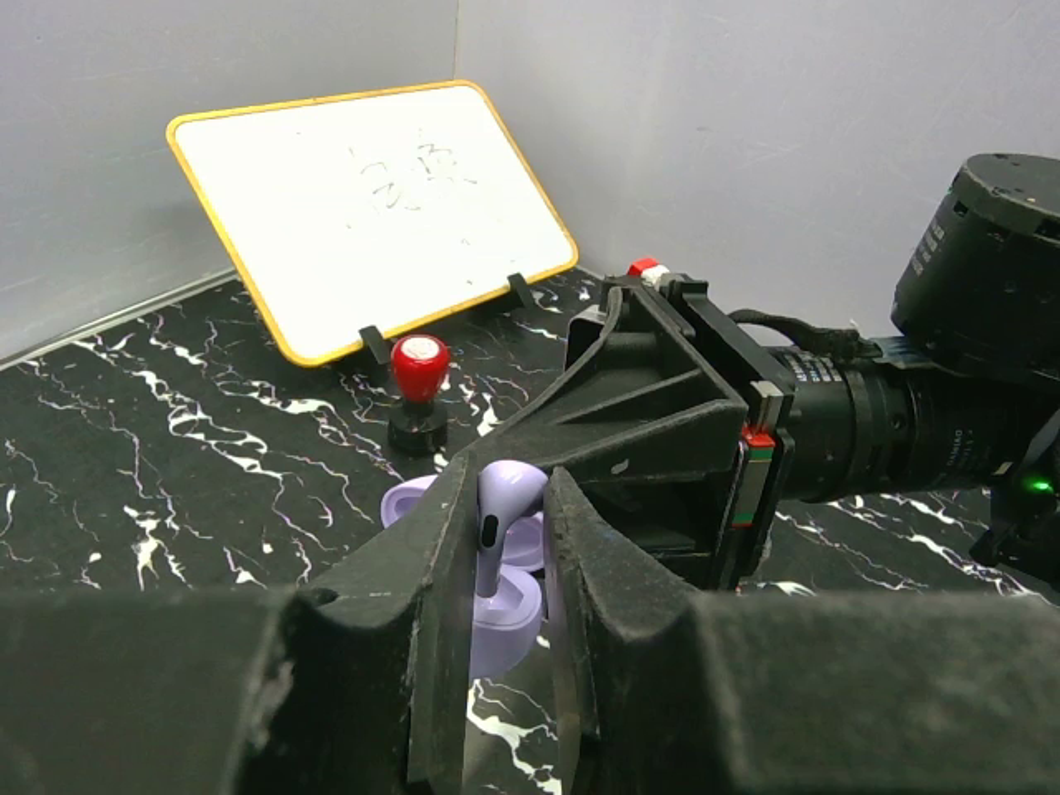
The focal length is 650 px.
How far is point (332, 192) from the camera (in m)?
0.509
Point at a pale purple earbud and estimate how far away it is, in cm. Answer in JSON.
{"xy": [509, 484], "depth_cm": 14.2}
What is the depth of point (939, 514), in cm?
45.7
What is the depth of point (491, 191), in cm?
58.8
